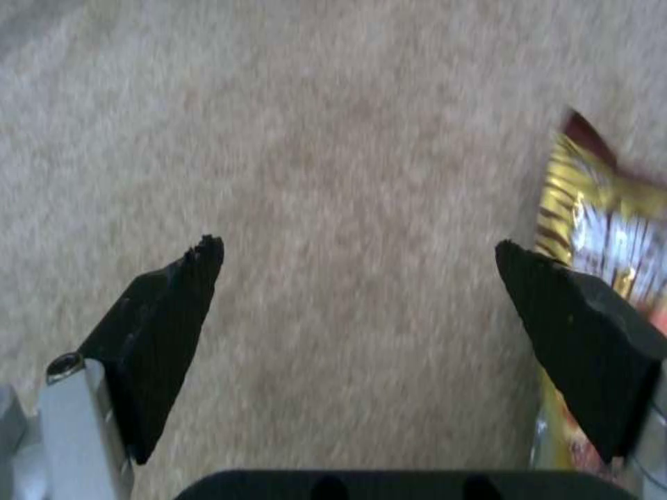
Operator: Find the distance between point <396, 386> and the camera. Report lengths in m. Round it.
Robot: 0.13 meters
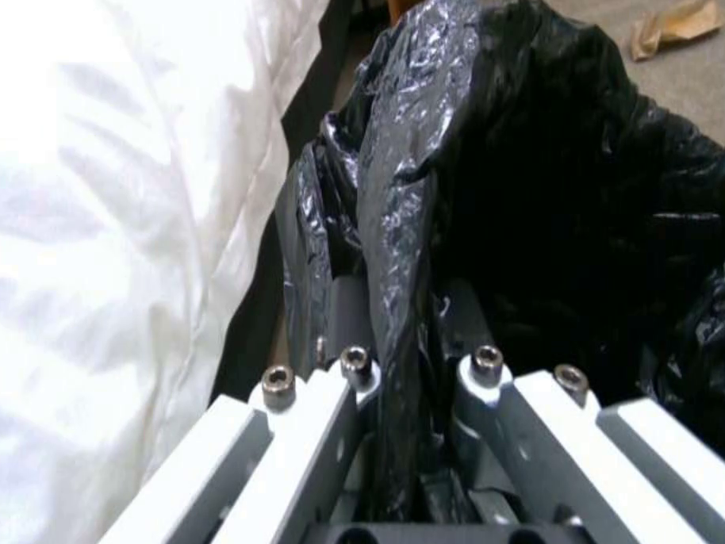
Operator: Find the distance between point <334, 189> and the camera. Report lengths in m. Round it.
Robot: 0.14 meters
